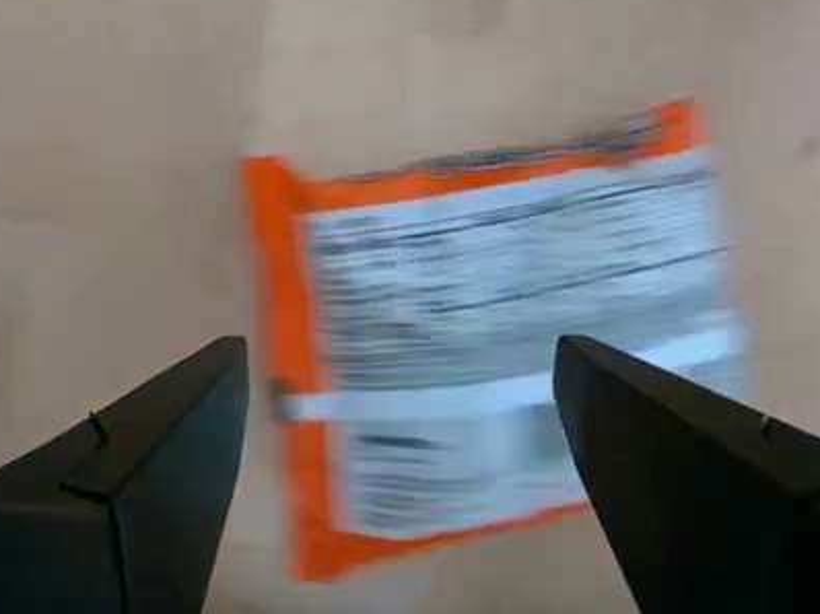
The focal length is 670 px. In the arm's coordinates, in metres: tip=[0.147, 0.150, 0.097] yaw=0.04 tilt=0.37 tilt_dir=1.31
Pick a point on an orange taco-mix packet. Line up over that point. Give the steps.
Orange taco-mix packet: pixel (380, 384)
Where the gripper would land: (340, 311)
Offset right in the image ≈ 0.011 m
Offset up in the image ≈ -0.020 m
Image right, in the arm's axes = (cos(yaw), sin(yaw)) = (cos(0.04), sin(0.04)) = (0.999, 0.040)
Image up, in the arm's axes = (-sin(yaw), cos(yaw)) = (-0.040, 0.999)
Move = offset right × image right + offset up × image up = 0.011 × (0.999, 0.040) + (-0.020) × (-0.040, 0.999) = (0.012, -0.020) m
New position = tip + move = (0.147, 0.150) + (0.012, -0.020) = (0.159, 0.130) m
Distance to move = √(0.012² + (-0.020)²) = 0.023 m
Lined up before the move (within 0.02 m)? 0.023 ≥ 0.02, so no
